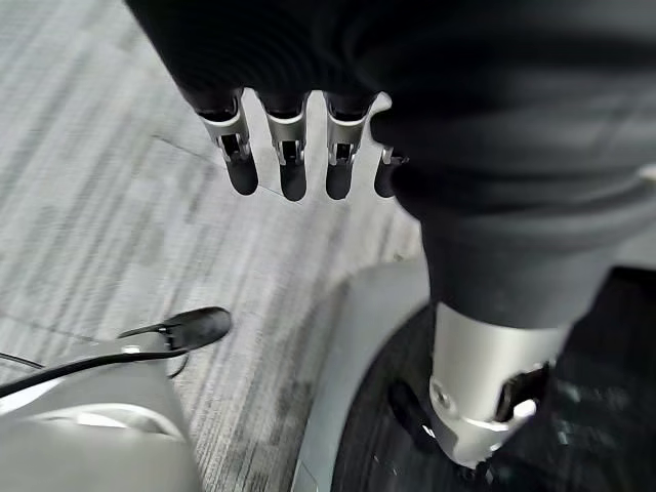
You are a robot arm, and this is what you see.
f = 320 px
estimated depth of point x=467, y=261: 67mm
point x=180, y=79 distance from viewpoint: 86mm
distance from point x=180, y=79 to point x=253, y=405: 605mm
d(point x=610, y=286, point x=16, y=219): 760mm
